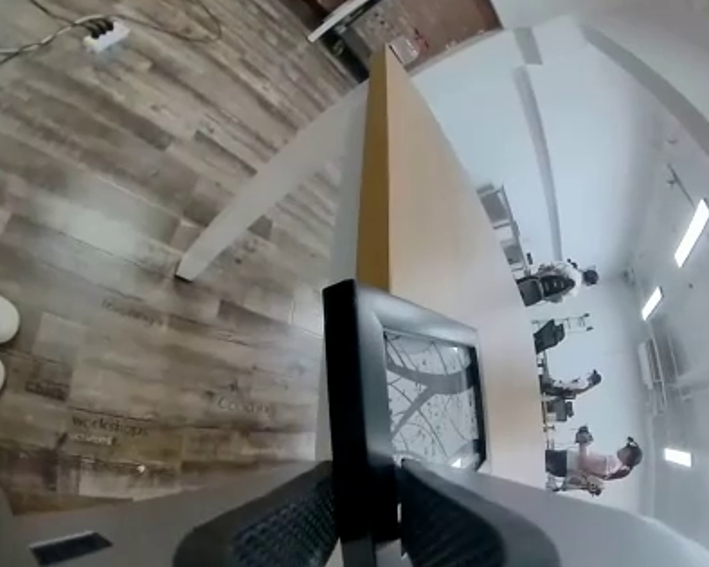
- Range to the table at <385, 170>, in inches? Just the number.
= 8.2
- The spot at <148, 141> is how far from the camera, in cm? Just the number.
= 68.5
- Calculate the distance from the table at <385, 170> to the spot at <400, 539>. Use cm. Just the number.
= 23.0
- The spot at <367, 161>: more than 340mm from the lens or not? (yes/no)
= No.
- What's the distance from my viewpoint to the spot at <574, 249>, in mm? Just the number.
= 4511
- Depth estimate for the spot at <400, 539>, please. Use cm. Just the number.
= 8.2
